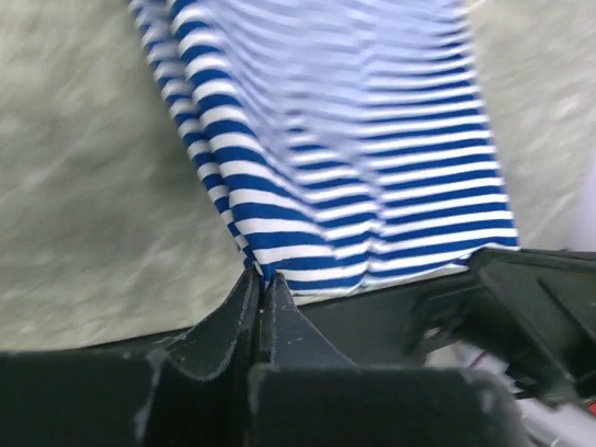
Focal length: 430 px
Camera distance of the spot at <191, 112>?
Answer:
Roughly 0.198 m.
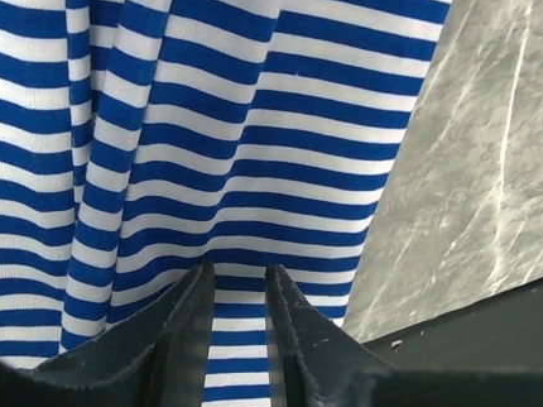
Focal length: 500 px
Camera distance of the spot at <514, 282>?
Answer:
Roughly 0.231 m.
